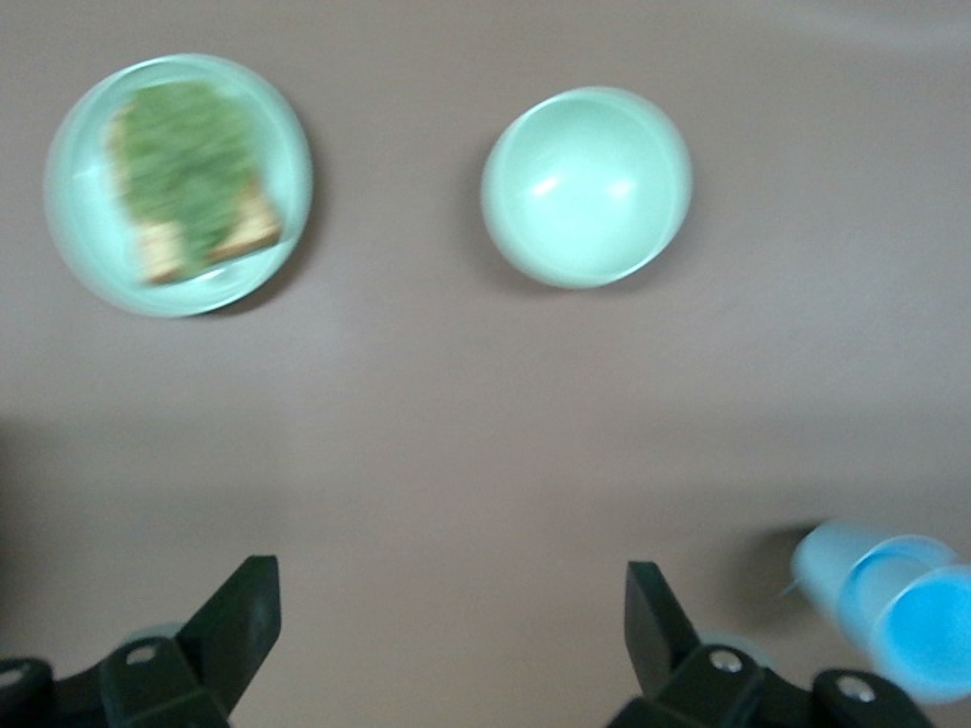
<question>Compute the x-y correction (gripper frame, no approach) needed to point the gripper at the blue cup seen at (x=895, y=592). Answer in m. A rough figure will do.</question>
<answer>Go 0.25 m to the right and 0.09 m down.</answer>
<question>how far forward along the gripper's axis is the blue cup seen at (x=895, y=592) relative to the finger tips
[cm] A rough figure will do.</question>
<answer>About 18 cm, forward only.</answer>
